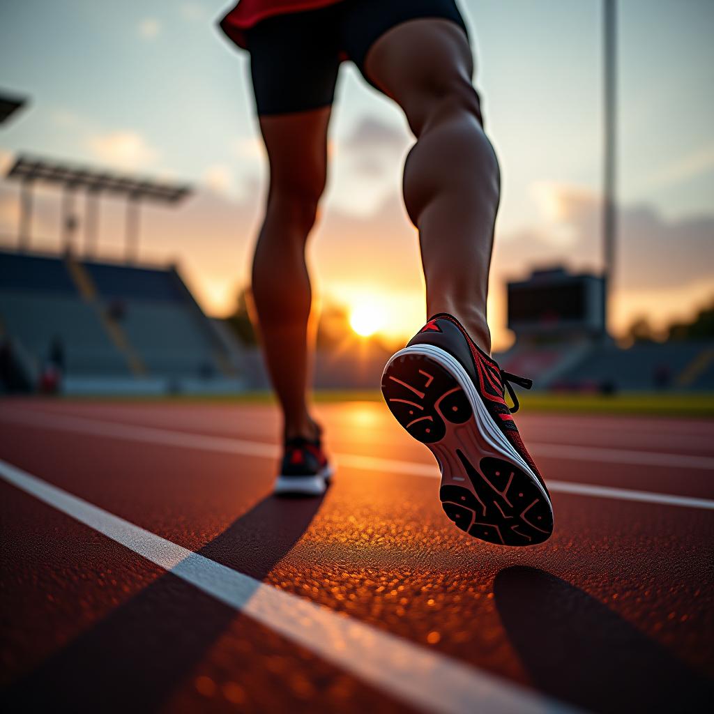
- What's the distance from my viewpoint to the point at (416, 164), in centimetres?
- 134.3 cm
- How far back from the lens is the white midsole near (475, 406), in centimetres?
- 111.9 cm
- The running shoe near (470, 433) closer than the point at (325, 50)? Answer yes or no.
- Yes
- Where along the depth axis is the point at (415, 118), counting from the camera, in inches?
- 54.3 in
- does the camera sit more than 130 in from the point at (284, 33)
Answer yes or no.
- No
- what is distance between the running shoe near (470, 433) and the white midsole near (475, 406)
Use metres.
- 0.031 m
